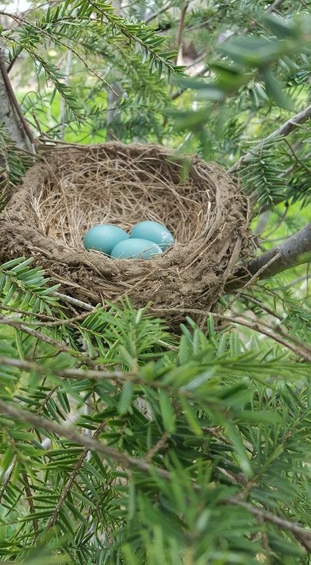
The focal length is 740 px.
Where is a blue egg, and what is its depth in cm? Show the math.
Location: (135, 249)
Opposite edges: (111, 251), (161, 249)
Span in the image = √((161 - 111)² + (251 - 249)²) = 50 px
Physical span ≈ 3.1 cm
Depth = focal length × physical span / span in the image = 740 × 3.1 / 50 = 45.9 cm
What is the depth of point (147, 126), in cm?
54.0
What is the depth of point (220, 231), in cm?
42.1
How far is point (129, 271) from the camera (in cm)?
40.8
